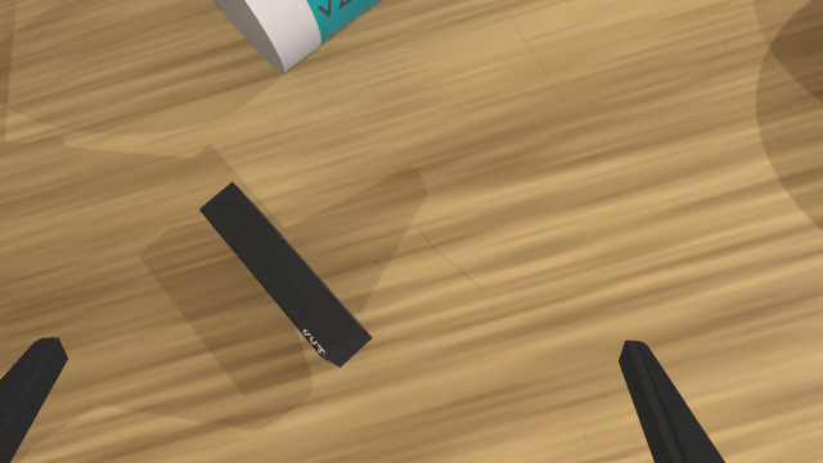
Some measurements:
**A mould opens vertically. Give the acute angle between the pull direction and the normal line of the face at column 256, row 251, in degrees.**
0

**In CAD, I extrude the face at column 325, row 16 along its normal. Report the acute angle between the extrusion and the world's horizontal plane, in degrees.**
5

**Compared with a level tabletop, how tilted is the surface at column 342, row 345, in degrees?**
89

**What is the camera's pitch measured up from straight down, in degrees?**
22

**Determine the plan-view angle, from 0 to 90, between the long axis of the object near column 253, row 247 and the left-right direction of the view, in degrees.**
48

